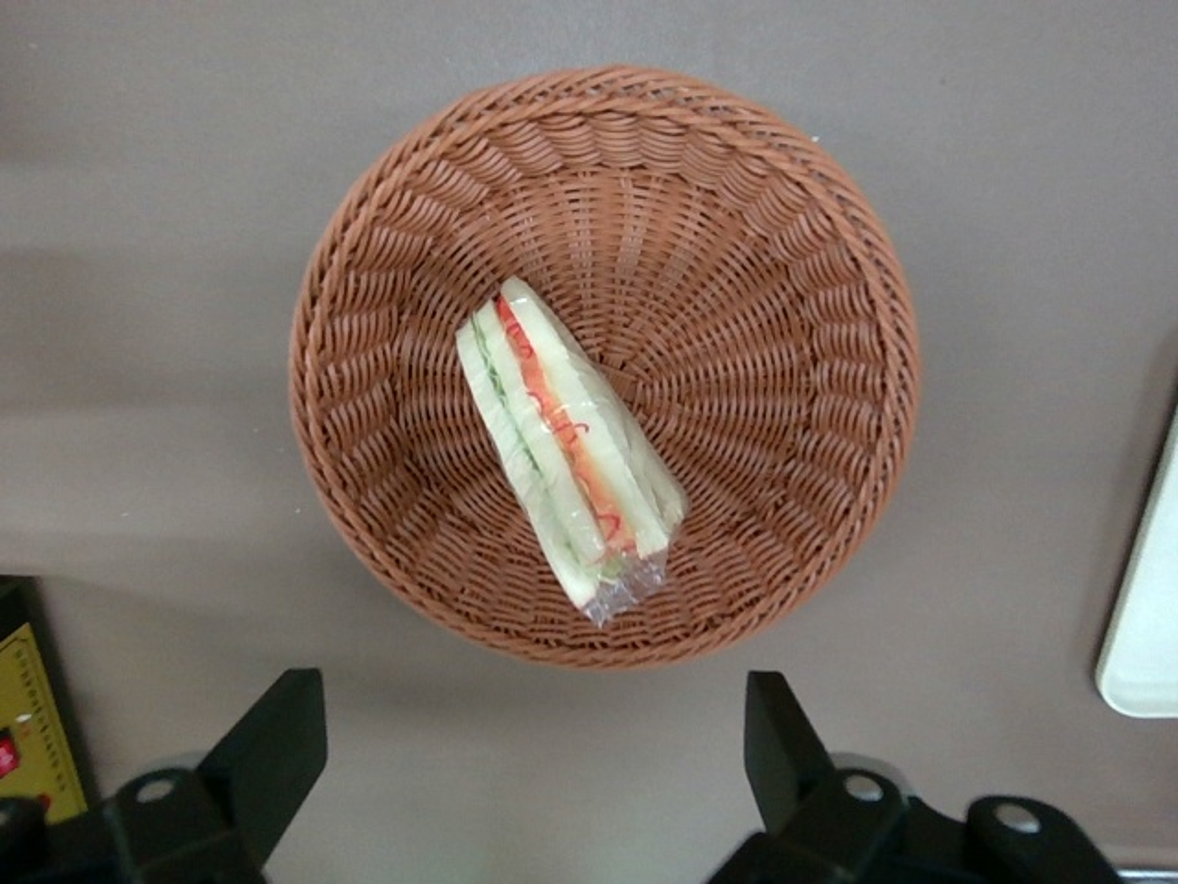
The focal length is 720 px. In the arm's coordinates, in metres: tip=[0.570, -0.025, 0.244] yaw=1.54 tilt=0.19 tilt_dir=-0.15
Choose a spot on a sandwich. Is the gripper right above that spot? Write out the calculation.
Sandwich: pixel (567, 448)
Where the gripper would land: (569, 458)
Offset right in the image ≈ -0.001 m
Offset up in the image ≈ 0.002 m
Image right, in the arm's axes = (cos(yaw), sin(yaw)) = (cos(1.54), sin(1.54)) = (0.031, 1.000)
Image up, in the arm's axes = (-sin(yaw), cos(yaw)) = (-1.000, 0.031)
Move = offset right × image right + offset up × image up = -0.001 × (0.031, 1.000) + 0.002 × (-1.000, 0.031) = (-0.002, -0.001) m
New position = tip + move = (0.570, -0.025) + (-0.002, -0.001) = (0.568, -0.026) m
Distance to move = √((-0.002)² + (-0.001)²) = 0.002 m
Lined up (within 0.02 m)? 0.002 < 0.02, so yes
